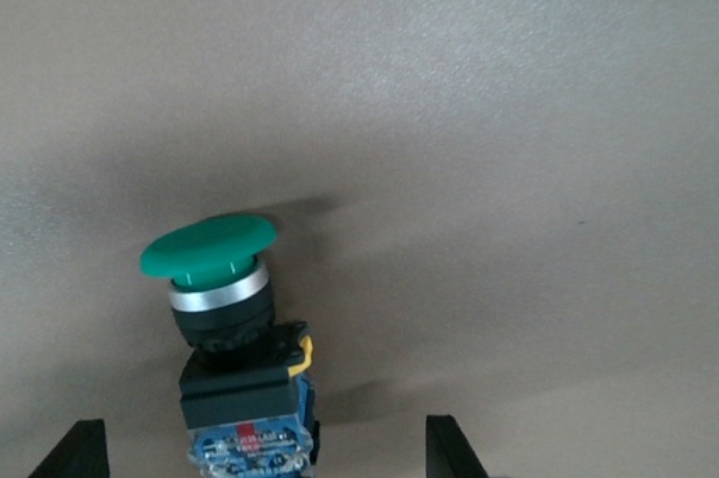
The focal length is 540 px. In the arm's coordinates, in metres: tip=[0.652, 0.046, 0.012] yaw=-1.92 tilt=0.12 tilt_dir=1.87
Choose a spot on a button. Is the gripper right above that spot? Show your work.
Button: at (228, 355)
Spot straight below the gripper: (267, 426)
Error right in the image ≈ -0.010 m
Error up in the image ≈ 0.025 m
Image right, in the arm's axes = (cos(yaw), sin(yaw)) = (cos(-1.92), sin(-1.92)) = (-0.342, -0.940)
Image up, in the arm's axes = (-sin(yaw), cos(yaw)) = (0.940, -0.342)
Move = error right × image right + error up × image up = -0.010 × (-0.342, -0.940) + 0.025 × (0.940, -0.342) = (0.027, 0.001) m
Target = tip + move = (0.652, 0.046) + (0.027, 0.001) = (0.679, 0.047) m
Length of the move = √(0.027² + 0.001²) = 0.027 m
Lined up (within 0.02 m)? 0.027 ≥ 0.02, so no
